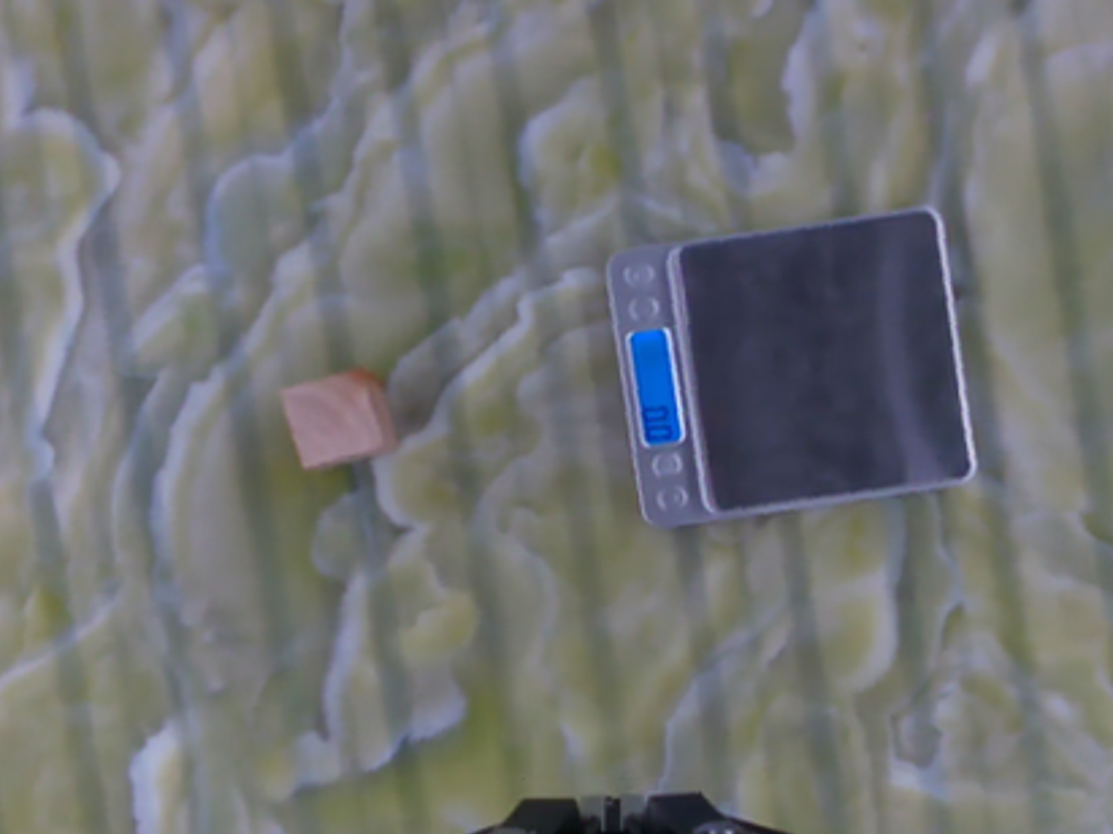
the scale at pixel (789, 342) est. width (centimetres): 12.6
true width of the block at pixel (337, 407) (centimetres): 3.5
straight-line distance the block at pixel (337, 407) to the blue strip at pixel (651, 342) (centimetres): 11.8
